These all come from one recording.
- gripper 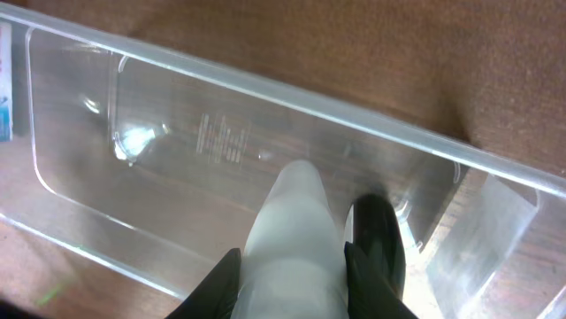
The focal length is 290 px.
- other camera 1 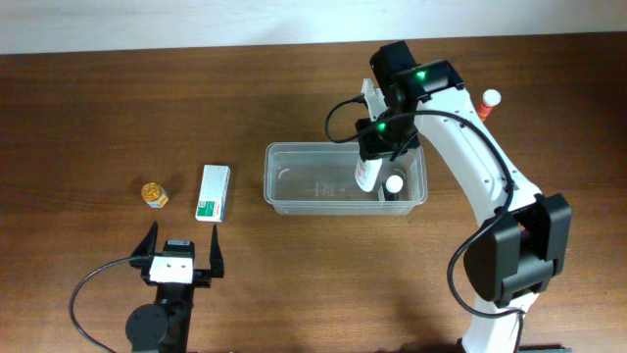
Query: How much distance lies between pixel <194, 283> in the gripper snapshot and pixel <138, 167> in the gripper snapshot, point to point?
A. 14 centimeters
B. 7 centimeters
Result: A
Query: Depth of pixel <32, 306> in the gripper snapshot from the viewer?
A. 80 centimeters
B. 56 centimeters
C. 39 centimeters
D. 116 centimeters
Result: C
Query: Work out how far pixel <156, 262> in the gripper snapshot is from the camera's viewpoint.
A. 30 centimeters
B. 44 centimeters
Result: A
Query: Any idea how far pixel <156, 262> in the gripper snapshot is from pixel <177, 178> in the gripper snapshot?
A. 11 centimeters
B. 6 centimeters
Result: A
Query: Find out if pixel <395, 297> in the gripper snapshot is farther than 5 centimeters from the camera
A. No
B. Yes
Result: B
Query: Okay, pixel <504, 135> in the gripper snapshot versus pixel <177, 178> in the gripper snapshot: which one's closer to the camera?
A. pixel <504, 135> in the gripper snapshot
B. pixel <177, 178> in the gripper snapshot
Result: A
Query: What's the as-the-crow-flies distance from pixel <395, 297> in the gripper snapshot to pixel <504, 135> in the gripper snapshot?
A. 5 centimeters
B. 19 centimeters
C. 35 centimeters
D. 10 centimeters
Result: B
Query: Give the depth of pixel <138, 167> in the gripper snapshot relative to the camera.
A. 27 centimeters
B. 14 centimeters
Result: A
